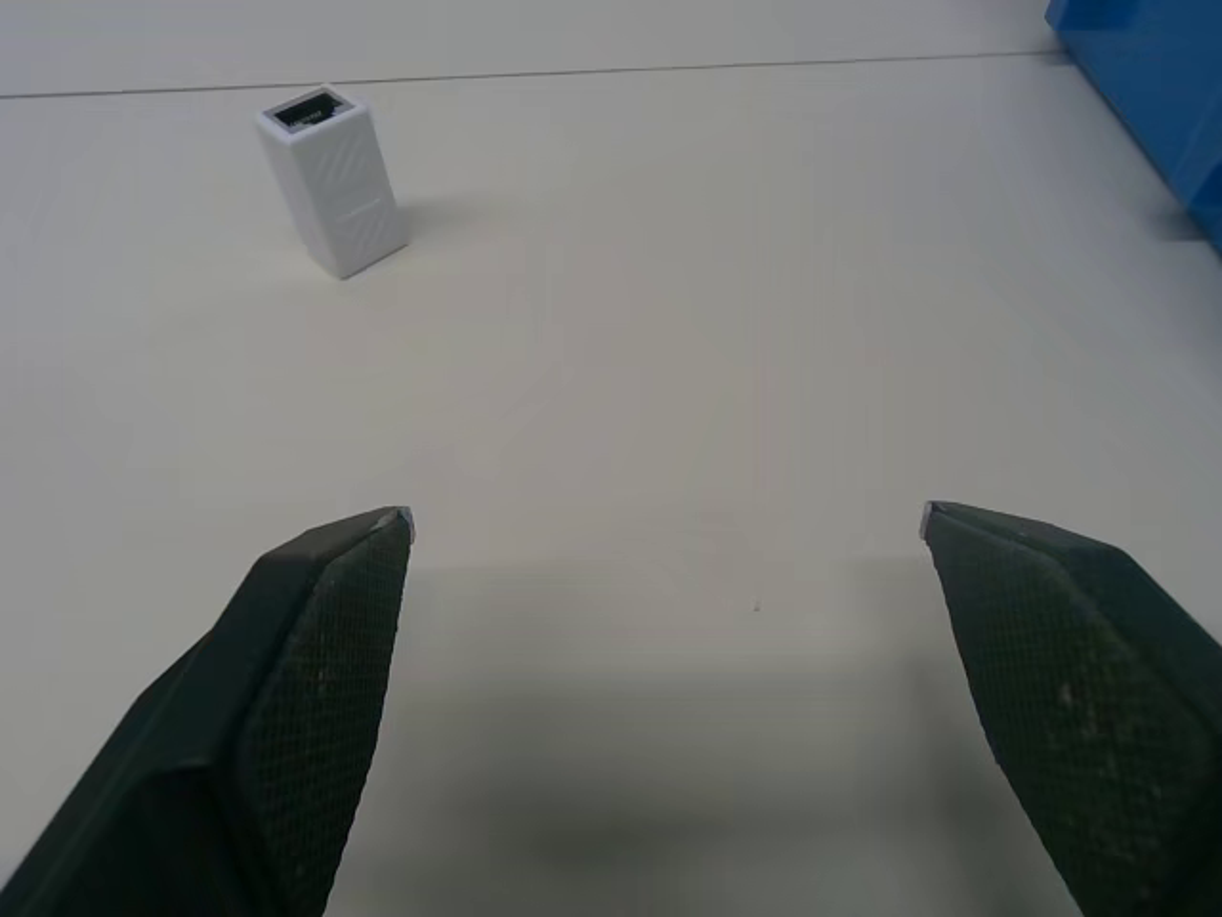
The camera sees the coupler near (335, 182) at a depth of 167 millimeters.
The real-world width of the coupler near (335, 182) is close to 25 millimeters.
